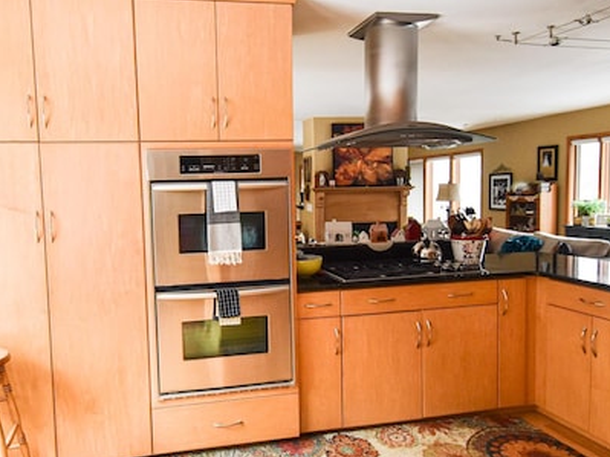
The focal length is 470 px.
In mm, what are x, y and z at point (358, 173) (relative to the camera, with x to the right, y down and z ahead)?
(762, -829, 7284)

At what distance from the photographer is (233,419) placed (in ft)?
8.04

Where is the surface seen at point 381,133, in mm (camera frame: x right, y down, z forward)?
(436, -564, 2894)

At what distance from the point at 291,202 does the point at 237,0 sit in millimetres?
1066

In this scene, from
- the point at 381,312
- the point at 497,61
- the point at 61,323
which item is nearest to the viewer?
the point at 61,323

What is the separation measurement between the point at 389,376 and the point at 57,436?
5.91 ft

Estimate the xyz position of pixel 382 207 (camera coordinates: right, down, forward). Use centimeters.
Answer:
(116, -33, 753)

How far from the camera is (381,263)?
326 centimetres

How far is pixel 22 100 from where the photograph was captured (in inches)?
81.0

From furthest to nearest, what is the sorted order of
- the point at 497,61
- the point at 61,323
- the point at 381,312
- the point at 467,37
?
the point at 497,61 → the point at 467,37 → the point at 381,312 → the point at 61,323

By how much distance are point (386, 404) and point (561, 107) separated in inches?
224

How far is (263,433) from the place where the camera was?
252 cm

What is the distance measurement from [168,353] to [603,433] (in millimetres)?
2254

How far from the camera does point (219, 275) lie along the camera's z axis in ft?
7.83

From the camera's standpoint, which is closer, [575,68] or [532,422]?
[532,422]

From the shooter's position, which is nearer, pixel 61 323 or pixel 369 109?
pixel 61 323

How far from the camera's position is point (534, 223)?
25.5ft

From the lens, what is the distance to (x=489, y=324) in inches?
117

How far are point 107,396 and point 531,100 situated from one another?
5925mm

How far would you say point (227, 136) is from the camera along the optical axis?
94.0 inches

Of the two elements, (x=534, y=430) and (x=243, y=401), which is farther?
(x=534, y=430)

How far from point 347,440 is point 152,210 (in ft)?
5.49

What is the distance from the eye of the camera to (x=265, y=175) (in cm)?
243
